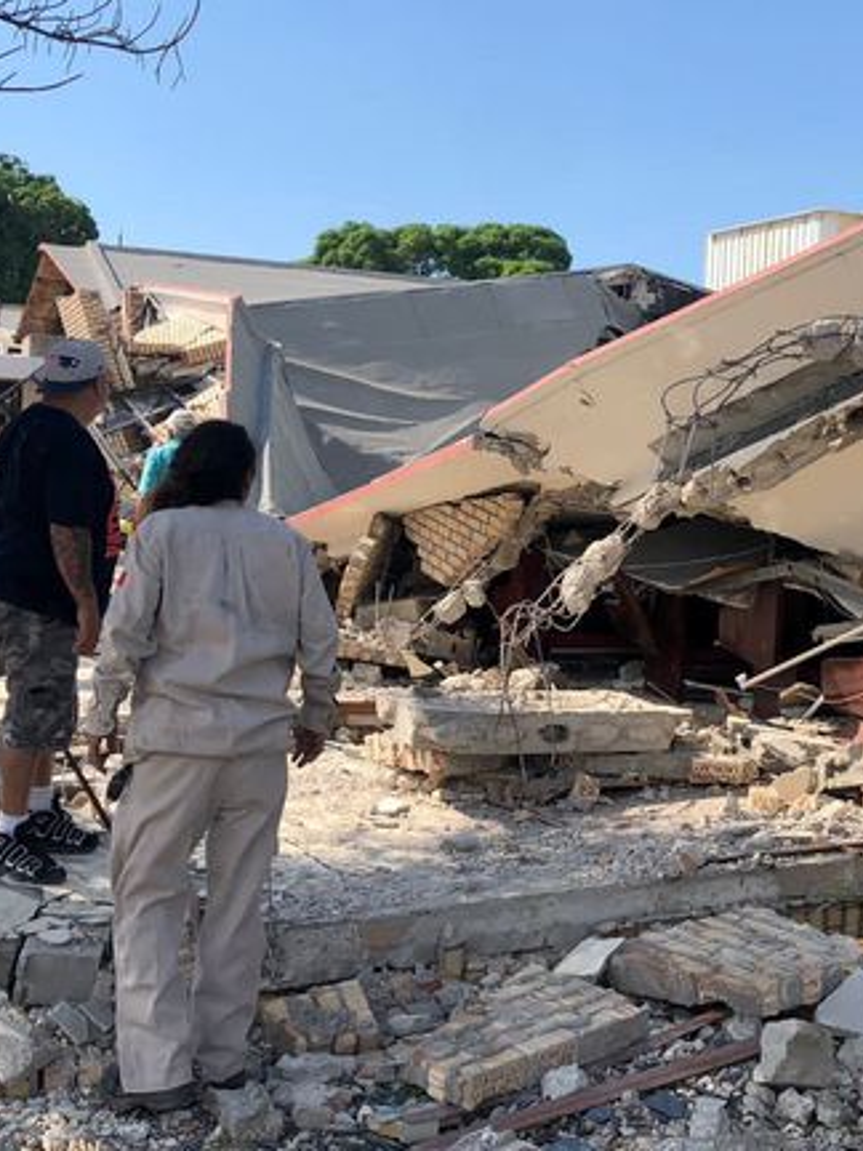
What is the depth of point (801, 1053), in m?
3.695
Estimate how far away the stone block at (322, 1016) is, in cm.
390.6
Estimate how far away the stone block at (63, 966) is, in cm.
391.6
